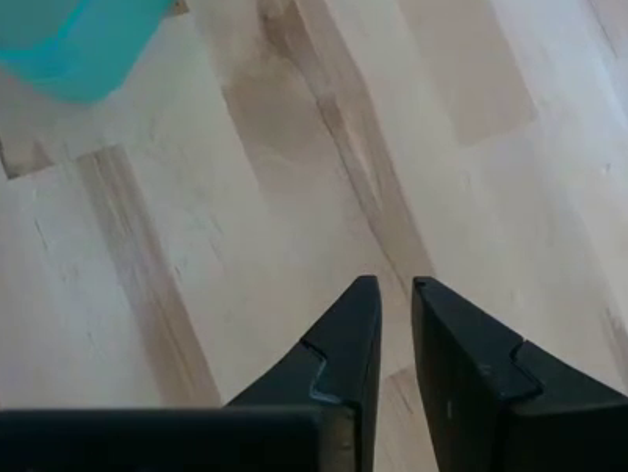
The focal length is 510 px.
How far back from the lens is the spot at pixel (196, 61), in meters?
0.215 m

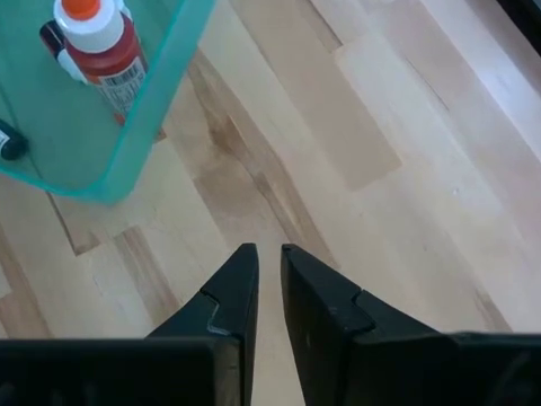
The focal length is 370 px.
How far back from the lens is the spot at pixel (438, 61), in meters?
0.281 m

